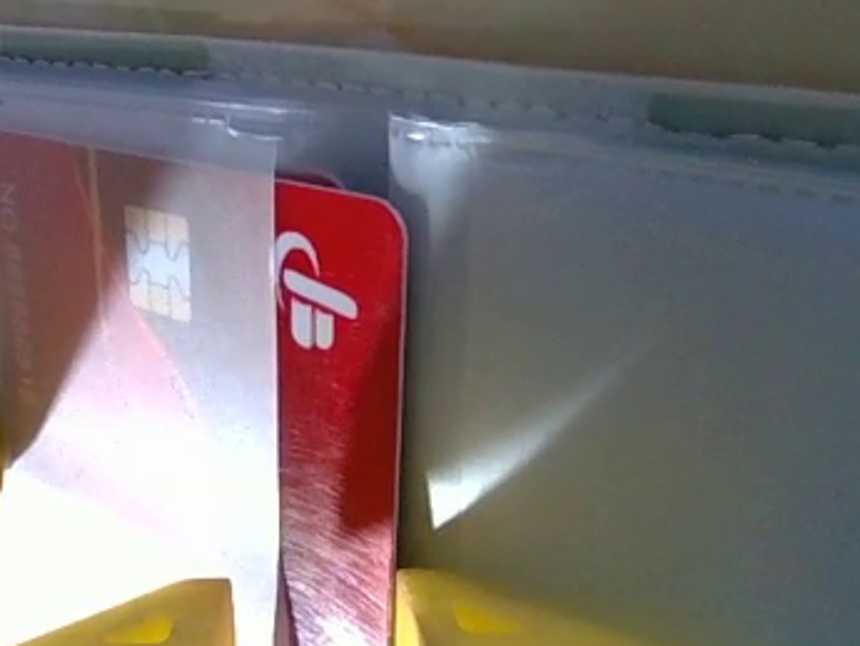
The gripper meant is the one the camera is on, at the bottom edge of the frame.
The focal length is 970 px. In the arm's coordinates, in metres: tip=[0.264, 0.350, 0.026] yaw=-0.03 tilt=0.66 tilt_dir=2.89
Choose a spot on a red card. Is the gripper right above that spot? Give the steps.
Red card: at (337, 315)
Spot straight below the gripper: (347, 591)
Offset right in the picture: about 0.000 m
Offset up in the picture: about 0.030 m
Picture right, in the arm's axes = (cos(yaw), sin(yaw)) = (cos(-0.03), sin(-0.03)) = (1.000, -0.030)
Picture up, in the arm's axes = (-sin(yaw), cos(yaw)) = (0.030, 1.000)
Move = offset right * picture right + offset up * picture up = 0.000 * (1.000, -0.030) + 0.030 * (0.030, 1.000) = (0.001, 0.030) m
Target = tip + move = (0.264, 0.350) + (0.001, 0.030) = (0.265, 0.380) m
Distance to move = sqrt(0.001^2 + 0.030^2) = 0.030 m
Lined up (within 0.02 m)? 0.030 >= 0.02, so no
